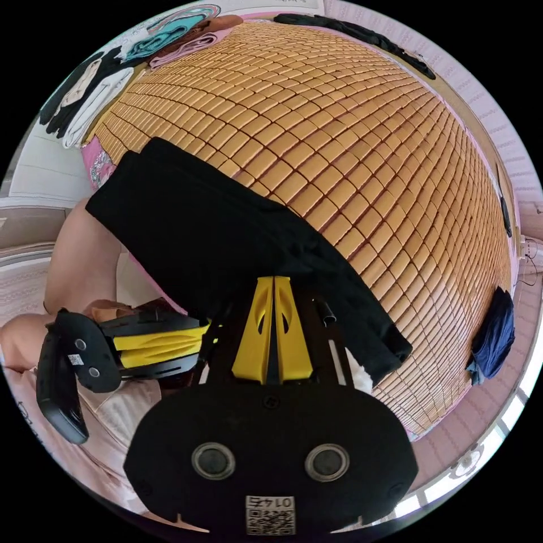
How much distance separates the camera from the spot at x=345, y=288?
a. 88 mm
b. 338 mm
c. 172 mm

c

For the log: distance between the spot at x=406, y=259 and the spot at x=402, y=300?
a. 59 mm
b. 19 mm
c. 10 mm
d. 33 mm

a

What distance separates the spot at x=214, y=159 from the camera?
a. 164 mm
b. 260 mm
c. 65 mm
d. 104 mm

a

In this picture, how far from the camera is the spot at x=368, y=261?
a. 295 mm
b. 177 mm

b

